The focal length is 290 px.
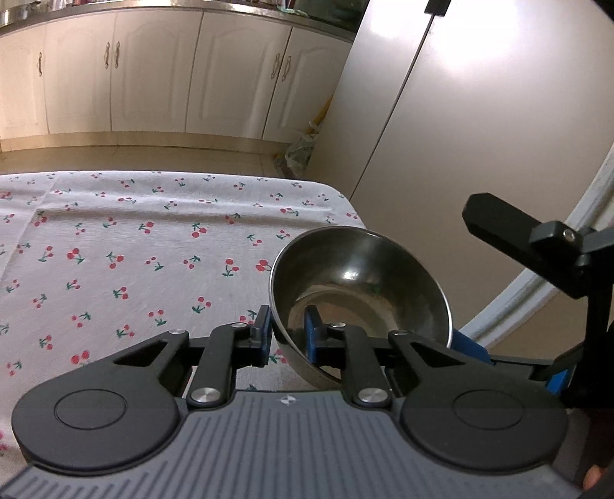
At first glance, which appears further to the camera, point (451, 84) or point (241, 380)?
point (451, 84)

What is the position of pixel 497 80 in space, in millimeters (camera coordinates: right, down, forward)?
(310, -277, 322)

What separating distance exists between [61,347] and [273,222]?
18.1 centimetres

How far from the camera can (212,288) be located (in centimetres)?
17.9

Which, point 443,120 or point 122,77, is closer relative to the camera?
point 443,120

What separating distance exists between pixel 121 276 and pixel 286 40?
4.017 feet

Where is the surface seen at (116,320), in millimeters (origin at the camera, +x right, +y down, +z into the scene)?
(-101, 35, 142)

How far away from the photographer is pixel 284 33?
964 mm

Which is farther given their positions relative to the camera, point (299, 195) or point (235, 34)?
point (235, 34)

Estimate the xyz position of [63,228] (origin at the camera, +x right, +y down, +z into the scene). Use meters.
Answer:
(-0.174, -0.022, 0.170)

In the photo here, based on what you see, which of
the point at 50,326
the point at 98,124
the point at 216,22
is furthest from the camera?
the point at 98,124

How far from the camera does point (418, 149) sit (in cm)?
53.3

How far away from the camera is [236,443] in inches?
1.95

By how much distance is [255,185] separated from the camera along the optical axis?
0.896 ft

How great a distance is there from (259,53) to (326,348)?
1266 millimetres

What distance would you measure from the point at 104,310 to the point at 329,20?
57.36 inches

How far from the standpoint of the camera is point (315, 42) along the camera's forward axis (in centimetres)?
101.2

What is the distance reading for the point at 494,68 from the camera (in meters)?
0.320

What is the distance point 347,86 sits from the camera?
2.693 feet

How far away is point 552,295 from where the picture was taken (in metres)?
0.183

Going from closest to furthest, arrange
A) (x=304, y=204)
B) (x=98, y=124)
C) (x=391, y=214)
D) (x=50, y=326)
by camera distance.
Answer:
1. (x=50, y=326)
2. (x=304, y=204)
3. (x=391, y=214)
4. (x=98, y=124)

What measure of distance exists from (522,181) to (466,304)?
0.203 meters

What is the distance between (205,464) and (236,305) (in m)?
0.133
